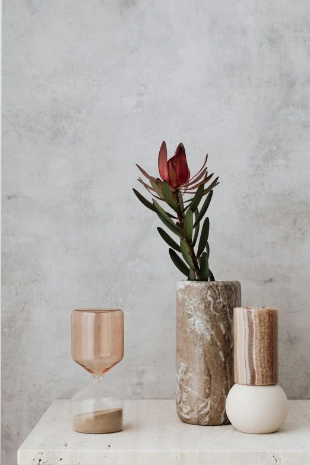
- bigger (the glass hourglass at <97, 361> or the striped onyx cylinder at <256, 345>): the glass hourglass
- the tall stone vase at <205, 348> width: 71 mm
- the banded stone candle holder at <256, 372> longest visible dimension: 152 mm
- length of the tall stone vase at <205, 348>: 183 mm
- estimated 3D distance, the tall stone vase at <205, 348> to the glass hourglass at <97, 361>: 137 mm
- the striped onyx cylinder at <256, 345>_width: 52 mm
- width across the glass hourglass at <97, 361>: 56 mm
